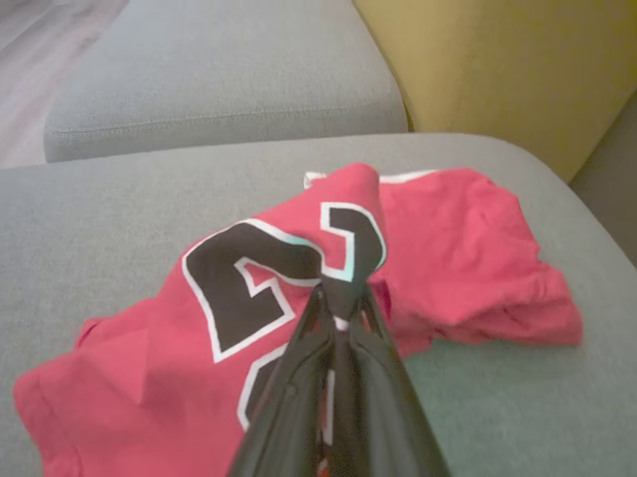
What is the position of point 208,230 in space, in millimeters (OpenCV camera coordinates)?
(-85, -6, 261)

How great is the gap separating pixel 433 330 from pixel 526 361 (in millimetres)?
70

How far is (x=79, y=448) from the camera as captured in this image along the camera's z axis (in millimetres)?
150

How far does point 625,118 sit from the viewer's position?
474 mm

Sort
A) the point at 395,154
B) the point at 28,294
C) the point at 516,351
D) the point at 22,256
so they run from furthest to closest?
the point at 395,154, the point at 22,256, the point at 28,294, the point at 516,351

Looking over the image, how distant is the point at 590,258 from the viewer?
0.254 m

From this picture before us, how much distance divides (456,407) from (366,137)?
0.302 meters

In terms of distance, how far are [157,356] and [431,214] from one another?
0.622 ft

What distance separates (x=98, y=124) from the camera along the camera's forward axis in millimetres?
468

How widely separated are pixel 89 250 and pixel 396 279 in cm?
22.7

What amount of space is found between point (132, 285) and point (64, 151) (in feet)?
1.207

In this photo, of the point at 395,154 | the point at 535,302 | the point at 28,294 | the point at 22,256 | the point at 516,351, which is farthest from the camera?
the point at 395,154

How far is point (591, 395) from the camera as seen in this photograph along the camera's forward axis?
17.7cm

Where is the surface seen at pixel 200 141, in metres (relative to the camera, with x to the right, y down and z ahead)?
(-0.165, -0.135, 0.479)

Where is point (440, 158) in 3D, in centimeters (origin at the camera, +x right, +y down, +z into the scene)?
(13.1, -8.6, 35.0)

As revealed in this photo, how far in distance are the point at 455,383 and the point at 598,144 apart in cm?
57.1

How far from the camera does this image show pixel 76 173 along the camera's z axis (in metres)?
0.335

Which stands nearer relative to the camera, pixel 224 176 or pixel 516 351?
pixel 516 351

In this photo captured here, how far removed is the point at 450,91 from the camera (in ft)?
1.513

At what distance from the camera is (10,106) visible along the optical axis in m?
1.247

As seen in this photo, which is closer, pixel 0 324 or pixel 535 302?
pixel 535 302

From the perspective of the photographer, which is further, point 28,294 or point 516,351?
point 28,294

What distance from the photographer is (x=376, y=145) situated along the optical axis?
0.370 meters
